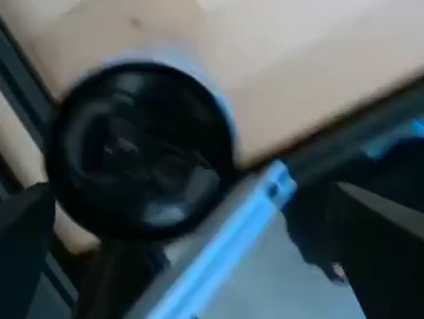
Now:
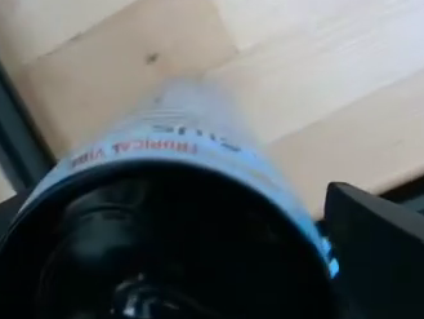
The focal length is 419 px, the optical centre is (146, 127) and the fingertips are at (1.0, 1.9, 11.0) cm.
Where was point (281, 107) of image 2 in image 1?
[240, 57]
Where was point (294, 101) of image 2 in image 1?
[250, 51]
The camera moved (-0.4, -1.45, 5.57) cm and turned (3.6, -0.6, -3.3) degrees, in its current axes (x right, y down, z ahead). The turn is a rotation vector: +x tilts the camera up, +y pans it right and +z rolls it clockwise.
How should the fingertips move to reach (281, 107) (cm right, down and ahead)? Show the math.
Match in image 1: (240, 57)
Lens distortion: small
Without the rotation = (240, 57) rotated by (-3.6, 0.6, 3.3) degrees = (247, 89)
Parallax in x = 247 - 281 = -34 px
Pixels from centre = 247 - 146 = 101 px
Depth = (focal length * move right - pixels from centre * move ahead) / parallax = (419 * (-0.4) - 101 * 5.57) / (-34) = (-167.6 - 562.57) / (-34) = -730.17 / (-34) = 21.5 cm
Right of the camera = (x - centre x) * depth / focal length = (281 - 146) * 21.5 / 419 = 6.9 cm
Down from the camera = (y - centre y) * depth / focal length = (107 - 127) * 21.5 / 419 = -1.0 cm
Offset = (right, down, depth) - fingertips = (6.9, -1.0, 21.5) - (1.0, 1.9, 11.0) = (5.9, -2.9, 10.5) cm
Would the fingertips close on that exact spot? no
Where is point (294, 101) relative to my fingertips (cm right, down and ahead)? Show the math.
Match in image 1: (250, 51)
Lens distortion: small
Without the rotation = (250, 51) rotated by (-3.6, 0.6, 3.3) degrees = (257, 84)
Parallax in x = 257 - 294 = -37 px
Pixels from centre = 257 - 146 = 111 px
Depth = (focal length * move right - pixels from centre * move ahead) / parallax = (419 * (-0.4) - 111 * 5.57) / (-37) = (-167.6 - 618.27) / (-37) = -785.87 / (-37) = 21.2 cm
Right of the camera = (x - centre x) * depth / focal length = (294 - 146) * 21.2 / 419 = 7.5 cm
Down from the camera = (y - centre y) * depth / focal length = (101 - 127) * 21.2 / 419 = -1.3 cm
Offset = (right, down, depth) - fingertips = (7.5, -1.3, 21.2) - (1.0, 1.9, 11.0) = (6.5, -3.2, 10.2) cm
Would the fingertips close on that exact spot? no
